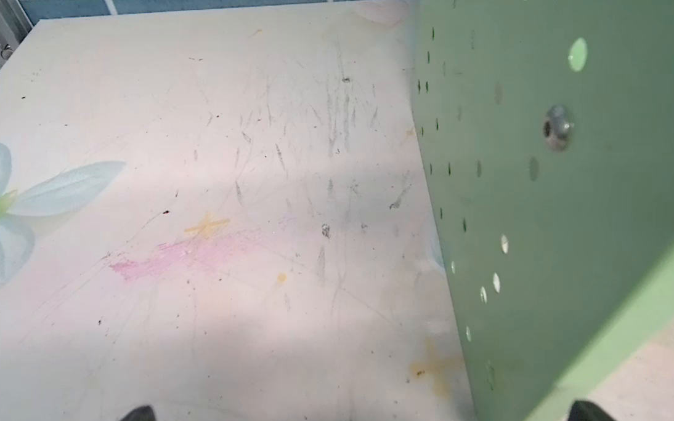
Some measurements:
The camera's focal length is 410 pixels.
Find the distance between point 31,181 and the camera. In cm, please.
26.7 cm
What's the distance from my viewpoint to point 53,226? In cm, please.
24.3 cm
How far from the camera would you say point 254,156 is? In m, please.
0.268 m
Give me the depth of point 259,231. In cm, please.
23.1 cm
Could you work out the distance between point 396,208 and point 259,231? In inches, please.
3.0 in
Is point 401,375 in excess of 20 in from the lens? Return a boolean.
False
